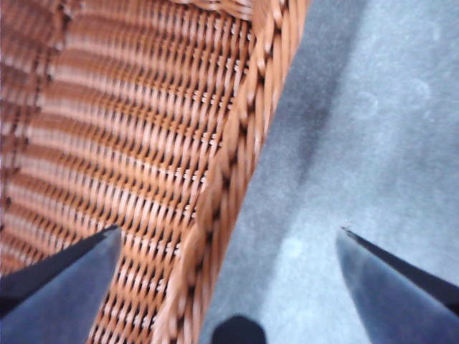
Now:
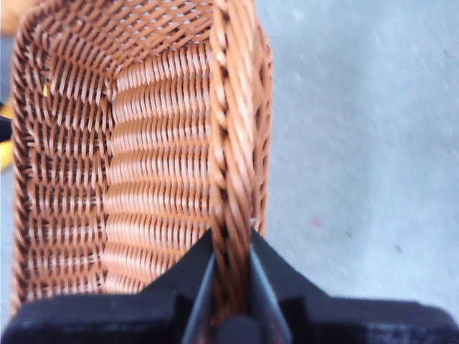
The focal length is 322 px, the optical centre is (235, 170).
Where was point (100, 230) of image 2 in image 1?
out of view
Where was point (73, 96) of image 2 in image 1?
out of view
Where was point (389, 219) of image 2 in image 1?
out of view
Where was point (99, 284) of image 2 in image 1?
out of view
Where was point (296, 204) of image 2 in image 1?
out of view
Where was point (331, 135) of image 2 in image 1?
out of view
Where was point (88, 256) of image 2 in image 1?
out of view
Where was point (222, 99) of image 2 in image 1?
moved
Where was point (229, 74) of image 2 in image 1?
moved
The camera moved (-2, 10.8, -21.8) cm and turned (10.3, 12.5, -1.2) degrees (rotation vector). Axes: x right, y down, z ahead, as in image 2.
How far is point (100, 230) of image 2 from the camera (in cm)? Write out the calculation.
Same point in image 1: out of view, so can't triangulate
Depth ≈ 22.3 cm
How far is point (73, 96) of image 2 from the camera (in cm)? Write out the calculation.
Same point in image 1: out of view, so can't triangulate
Depth ≈ 21.8 cm
